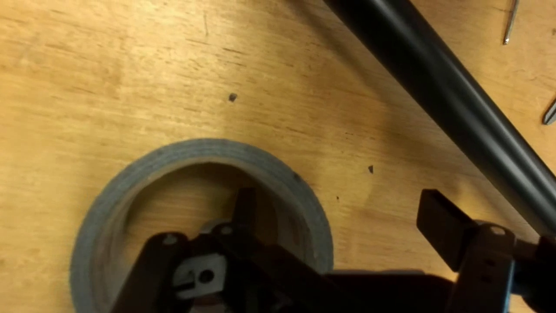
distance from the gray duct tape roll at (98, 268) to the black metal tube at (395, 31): 154 millimetres
